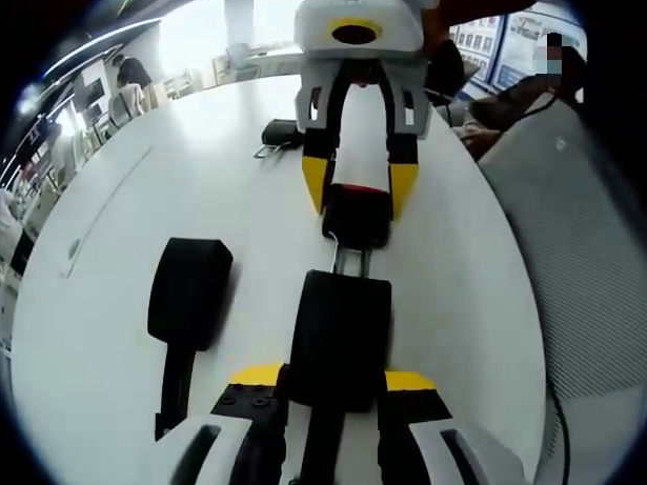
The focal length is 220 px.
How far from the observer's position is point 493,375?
0.10 m

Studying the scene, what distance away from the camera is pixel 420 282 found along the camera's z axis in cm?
14.6

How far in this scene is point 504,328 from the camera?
4.73 inches

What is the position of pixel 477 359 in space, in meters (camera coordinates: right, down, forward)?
(0.105, 0.078, 0.110)

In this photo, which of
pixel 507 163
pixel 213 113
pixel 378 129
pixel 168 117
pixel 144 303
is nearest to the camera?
pixel 144 303

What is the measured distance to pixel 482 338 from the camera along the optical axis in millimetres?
118

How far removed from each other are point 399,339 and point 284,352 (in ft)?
0.23

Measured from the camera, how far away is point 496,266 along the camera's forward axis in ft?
0.50

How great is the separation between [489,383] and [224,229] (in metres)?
0.24

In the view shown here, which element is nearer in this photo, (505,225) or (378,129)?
(505,225)

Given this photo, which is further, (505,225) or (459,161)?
(459,161)

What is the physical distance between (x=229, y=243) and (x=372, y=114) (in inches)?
11.93

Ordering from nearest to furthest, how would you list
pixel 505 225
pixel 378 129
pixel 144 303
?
pixel 144 303 < pixel 505 225 < pixel 378 129

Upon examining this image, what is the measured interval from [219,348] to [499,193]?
0.34m

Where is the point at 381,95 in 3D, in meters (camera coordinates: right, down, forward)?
(0.124, -0.331, 0.406)

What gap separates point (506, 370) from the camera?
10.1cm

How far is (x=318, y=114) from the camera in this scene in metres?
0.15

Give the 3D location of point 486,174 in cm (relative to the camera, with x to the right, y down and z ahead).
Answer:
(22.3, -10.1, 23.8)

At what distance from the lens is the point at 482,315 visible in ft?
0.42

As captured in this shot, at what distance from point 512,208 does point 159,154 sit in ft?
1.70

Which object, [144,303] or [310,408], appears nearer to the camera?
[310,408]

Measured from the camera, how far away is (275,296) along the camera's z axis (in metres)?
0.14

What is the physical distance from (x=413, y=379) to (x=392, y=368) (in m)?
0.04
